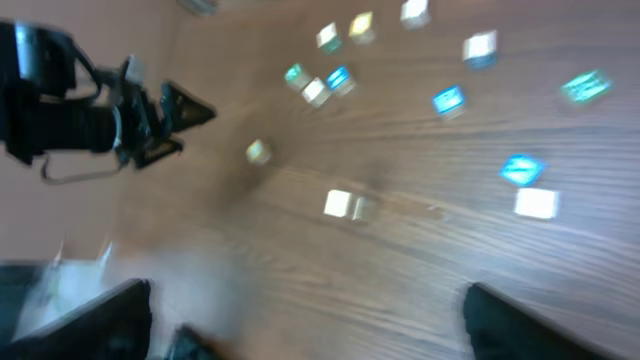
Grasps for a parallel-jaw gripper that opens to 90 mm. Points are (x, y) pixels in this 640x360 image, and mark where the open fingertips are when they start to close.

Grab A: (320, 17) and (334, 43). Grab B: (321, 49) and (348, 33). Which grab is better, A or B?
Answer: B

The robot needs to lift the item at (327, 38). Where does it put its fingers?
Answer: [[323, 48], [346, 32]]

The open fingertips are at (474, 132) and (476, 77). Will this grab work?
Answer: No

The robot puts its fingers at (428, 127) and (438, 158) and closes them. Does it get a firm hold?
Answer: No

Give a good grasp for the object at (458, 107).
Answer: [[434, 115], [471, 97]]

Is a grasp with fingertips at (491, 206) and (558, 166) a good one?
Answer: No

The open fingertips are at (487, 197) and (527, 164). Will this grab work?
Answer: No

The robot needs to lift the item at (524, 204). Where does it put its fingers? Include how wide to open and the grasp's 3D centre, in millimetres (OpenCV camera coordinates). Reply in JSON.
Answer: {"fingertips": [[515, 222], [557, 186]], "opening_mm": 58, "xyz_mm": [250, 30, 368]}

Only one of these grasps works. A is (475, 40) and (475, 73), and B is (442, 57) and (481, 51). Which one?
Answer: A

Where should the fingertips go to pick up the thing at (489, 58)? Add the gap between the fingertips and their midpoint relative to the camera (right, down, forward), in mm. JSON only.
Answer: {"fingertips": [[462, 59], [505, 50]], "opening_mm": 52, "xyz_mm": [225, -167, 436]}

